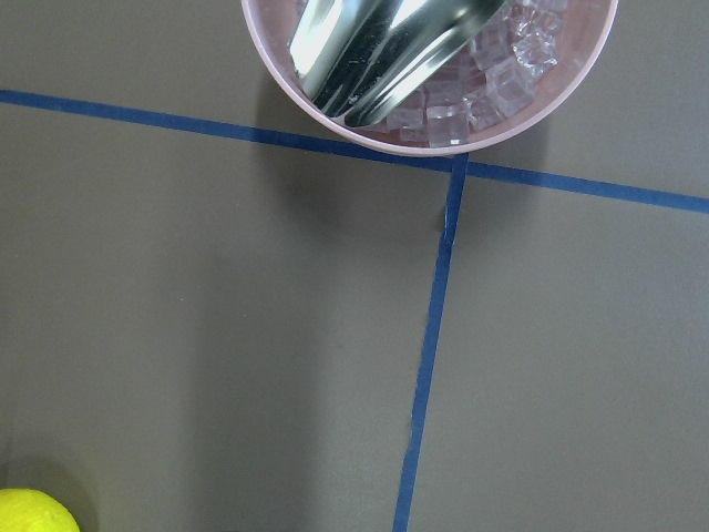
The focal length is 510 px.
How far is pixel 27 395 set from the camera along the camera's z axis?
0.369 meters

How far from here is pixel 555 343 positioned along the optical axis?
1.186 feet

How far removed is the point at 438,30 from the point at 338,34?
2.23 inches

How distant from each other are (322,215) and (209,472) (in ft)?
0.659

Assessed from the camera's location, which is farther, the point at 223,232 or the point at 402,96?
the point at 223,232

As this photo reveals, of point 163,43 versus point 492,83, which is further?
point 163,43

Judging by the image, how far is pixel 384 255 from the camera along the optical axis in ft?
1.193

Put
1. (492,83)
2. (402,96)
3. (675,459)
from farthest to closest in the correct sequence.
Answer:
(675,459) → (492,83) → (402,96)

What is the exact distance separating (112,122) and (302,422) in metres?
0.255

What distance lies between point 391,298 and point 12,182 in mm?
286

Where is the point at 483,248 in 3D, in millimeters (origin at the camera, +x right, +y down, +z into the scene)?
(90, -11, 362)

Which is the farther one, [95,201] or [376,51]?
[95,201]

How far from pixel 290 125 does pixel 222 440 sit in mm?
230

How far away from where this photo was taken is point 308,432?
36.5cm

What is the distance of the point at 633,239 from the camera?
1.182 ft

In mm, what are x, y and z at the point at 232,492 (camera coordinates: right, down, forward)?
(-89, 163, 366)

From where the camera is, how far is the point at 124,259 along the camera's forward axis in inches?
14.48

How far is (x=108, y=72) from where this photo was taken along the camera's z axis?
1.207 ft

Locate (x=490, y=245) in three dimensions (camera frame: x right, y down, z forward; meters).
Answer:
(0.095, -0.013, 0.362)

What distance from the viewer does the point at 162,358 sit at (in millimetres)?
367

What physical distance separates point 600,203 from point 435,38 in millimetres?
170

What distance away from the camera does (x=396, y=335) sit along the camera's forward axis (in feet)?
1.193

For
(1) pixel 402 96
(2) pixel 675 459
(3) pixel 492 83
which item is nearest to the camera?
(1) pixel 402 96
